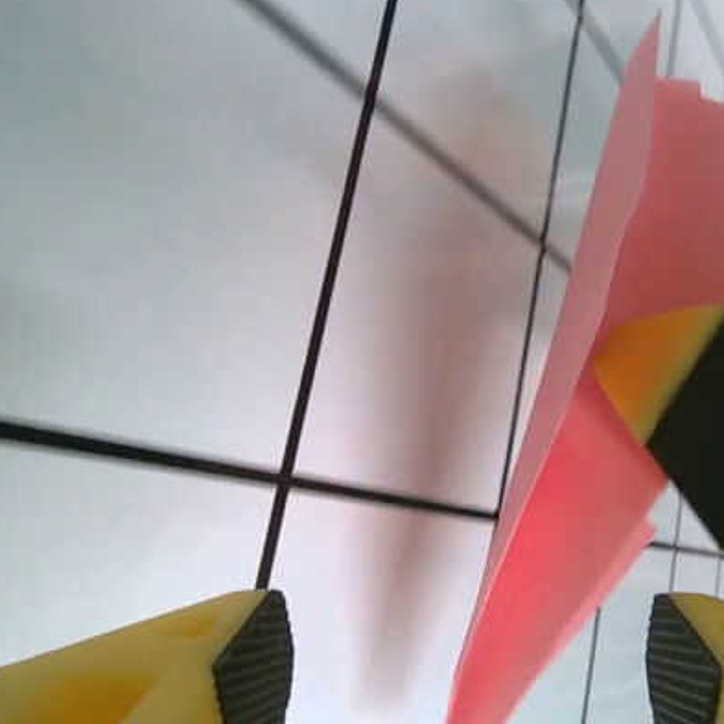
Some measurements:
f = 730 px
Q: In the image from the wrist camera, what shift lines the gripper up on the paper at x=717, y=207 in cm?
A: Just 6.4 cm right and 2.4 cm up.
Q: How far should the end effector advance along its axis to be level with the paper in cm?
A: About 11.6 cm, forward only.
